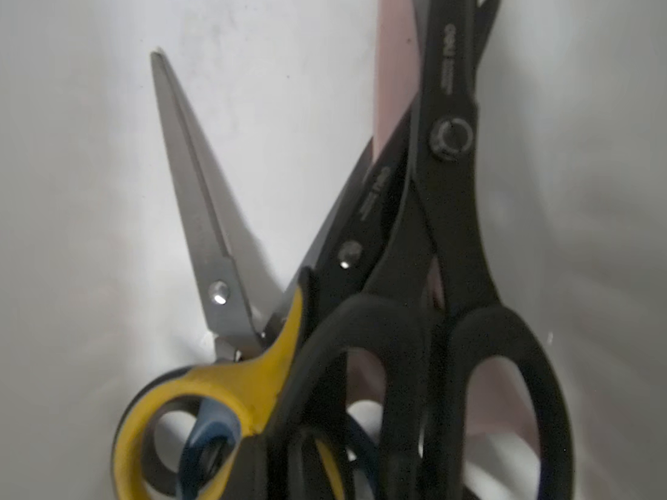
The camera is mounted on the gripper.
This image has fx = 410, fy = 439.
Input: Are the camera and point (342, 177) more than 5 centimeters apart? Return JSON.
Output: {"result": true}
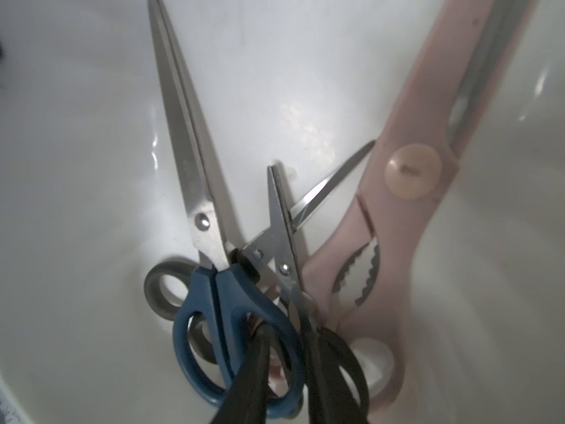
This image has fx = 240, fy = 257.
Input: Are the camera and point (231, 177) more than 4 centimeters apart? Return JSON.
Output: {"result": true}
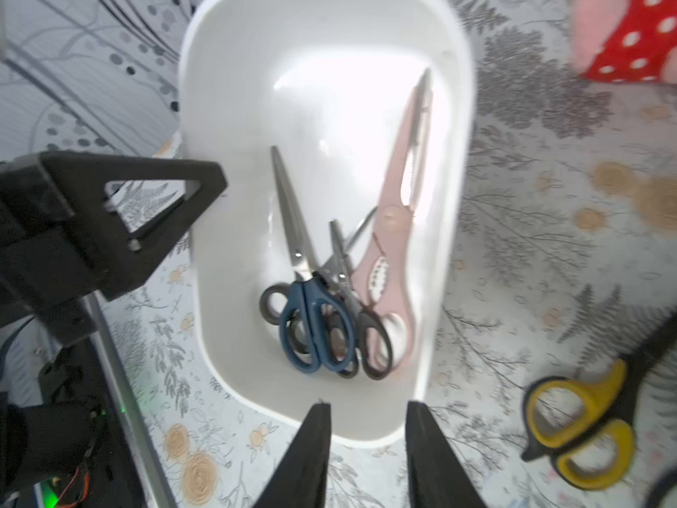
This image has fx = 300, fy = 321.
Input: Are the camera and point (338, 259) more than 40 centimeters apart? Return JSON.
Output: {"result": false}
